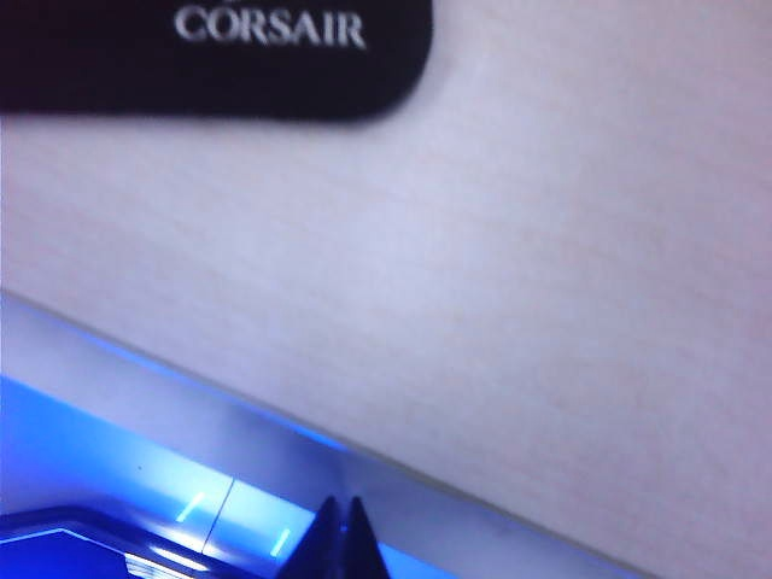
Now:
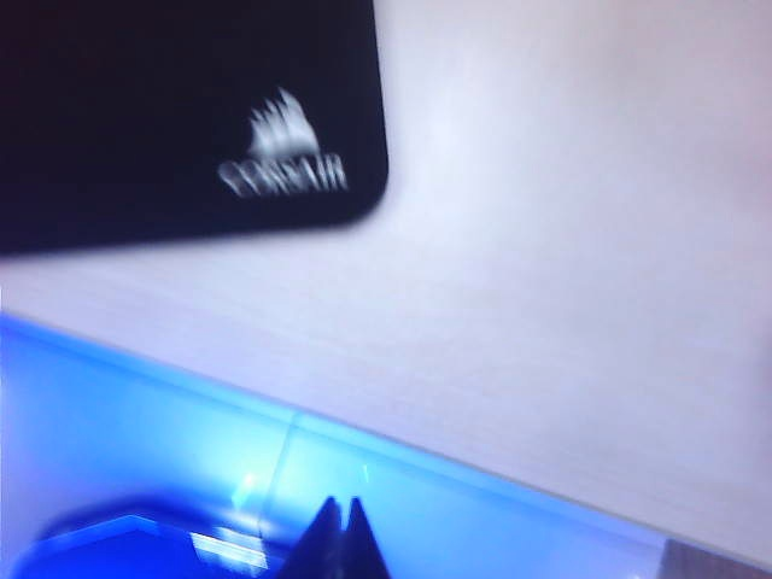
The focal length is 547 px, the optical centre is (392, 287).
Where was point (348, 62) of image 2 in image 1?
out of view
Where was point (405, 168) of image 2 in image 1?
[455, 47]
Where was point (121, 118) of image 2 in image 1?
out of view
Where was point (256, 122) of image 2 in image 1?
out of view
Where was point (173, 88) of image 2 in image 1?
out of view
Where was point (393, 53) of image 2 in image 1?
out of view
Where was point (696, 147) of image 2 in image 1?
out of view
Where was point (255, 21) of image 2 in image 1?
out of view
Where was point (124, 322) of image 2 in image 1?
out of view
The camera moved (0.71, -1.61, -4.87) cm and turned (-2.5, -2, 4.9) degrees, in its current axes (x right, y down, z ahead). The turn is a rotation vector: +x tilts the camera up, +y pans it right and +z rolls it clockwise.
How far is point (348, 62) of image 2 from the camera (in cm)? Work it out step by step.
Match in image 1: out of view, so can't triangulate
Estimated depth ~ 14.2 cm
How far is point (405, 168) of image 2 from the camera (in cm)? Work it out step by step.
Match in image 1: (455, 47)
Lens distortion: small
Corrected for the turn = (455, 47) rotated by (2.5, 2, -4.9) degrees = (454, 11)
Disparity in y = 11 - 168 = -157 px
Pixels from centre = 11 - 287 = -276 px
Depth = (focal length * move down - pixels from centre * move ahead) / disparity = (547 * (-1.61) - (-276) * (-4.87)) / (-157) = (-880.67 - 1344.12) / (-157) = -2224.79 / (-157) = 14.2 cm
